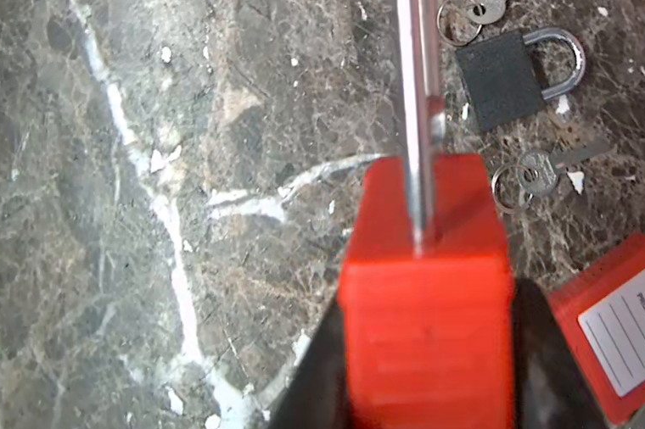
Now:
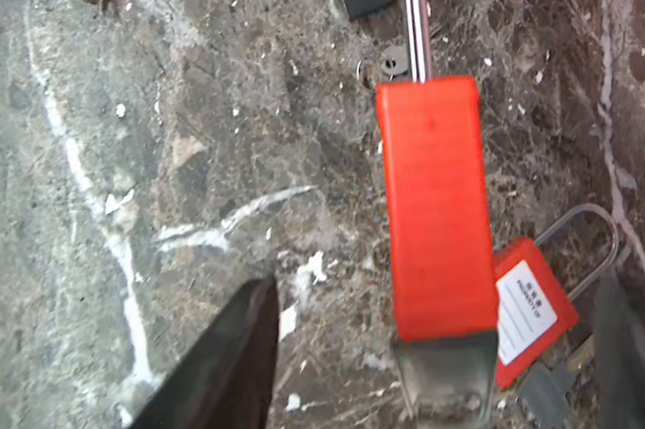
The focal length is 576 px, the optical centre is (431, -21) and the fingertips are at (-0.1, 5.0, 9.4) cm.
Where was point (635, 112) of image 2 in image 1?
out of view
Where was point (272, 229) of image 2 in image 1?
[335, 201]
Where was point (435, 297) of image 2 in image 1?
out of view
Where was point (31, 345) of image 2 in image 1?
[75, 311]
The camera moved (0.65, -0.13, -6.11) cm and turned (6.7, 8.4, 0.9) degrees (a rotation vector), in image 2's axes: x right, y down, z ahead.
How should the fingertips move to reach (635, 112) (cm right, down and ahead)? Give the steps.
In image 1: out of view, so can't triangulate
Depth by eye ~ 31.5 cm
Right of the camera ~ 11.1 cm
Down from the camera ~ 6.8 cm
Offset = (right, down, depth) - fingertips = (11.1, 6.8, 31.5) - (-0.1, 5.0, 9.4) = (11.2, 1.8, 22.1) cm
If I closed now, would that point be between the fingertips? no
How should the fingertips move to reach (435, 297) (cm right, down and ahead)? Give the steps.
In image 1: out of view, so can't triangulate
Depth by eye ~ 11.0 cm
Right of the camera ~ 0.1 cm
Down from the camera ~ 5.7 cm
Offset = (right, down, depth) - fingertips = (0.1, 5.7, 11.0) - (-0.1, 5.0, 9.4) = (0.2, 0.7, 1.6) cm
If I closed now, would that point be between the fingertips? maybe
